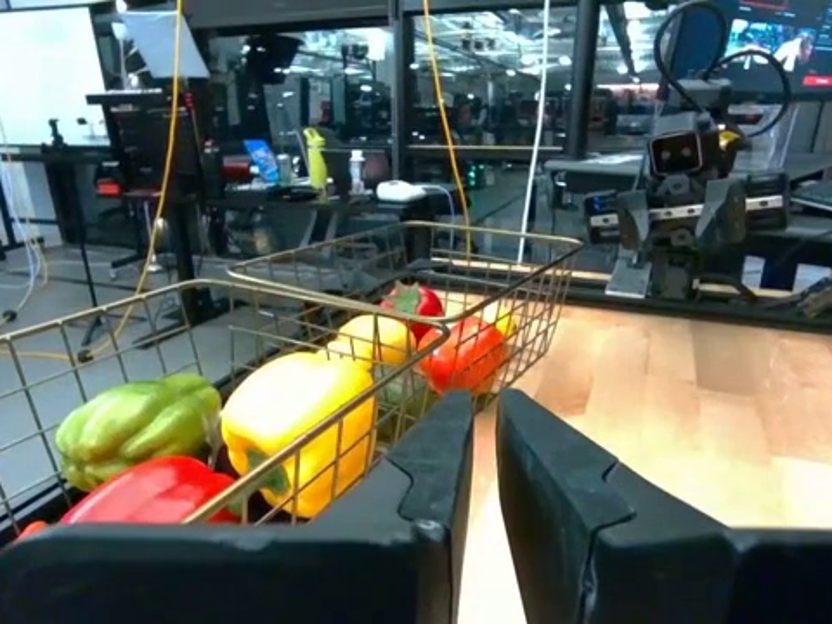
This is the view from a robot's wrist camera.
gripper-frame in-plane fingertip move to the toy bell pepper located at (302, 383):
3.1 inches to the left; 3.1 inches down
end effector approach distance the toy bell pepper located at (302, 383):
6.7 inches
